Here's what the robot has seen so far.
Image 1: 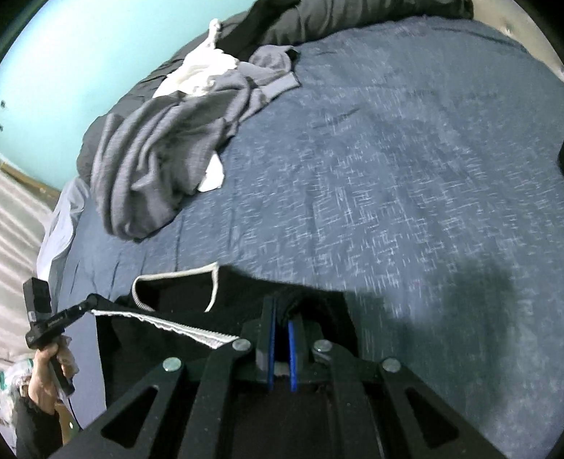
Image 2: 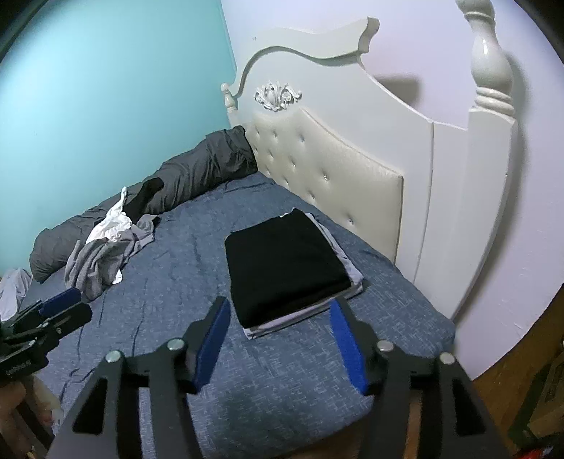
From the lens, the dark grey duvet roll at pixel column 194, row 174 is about one hundred eight centimetres away.
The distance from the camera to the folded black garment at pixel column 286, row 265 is forty-four centimetres.
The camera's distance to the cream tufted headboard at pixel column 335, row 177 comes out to fifty-five centimetres.
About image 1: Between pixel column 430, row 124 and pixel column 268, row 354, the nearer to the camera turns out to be pixel column 268, row 354.
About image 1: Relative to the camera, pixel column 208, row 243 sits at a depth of thirty centimetres.
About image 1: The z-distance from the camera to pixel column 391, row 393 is five centimetres.
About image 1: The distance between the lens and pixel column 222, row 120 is thirty-seven centimetres.
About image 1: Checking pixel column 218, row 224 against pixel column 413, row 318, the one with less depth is pixel column 413, row 318.
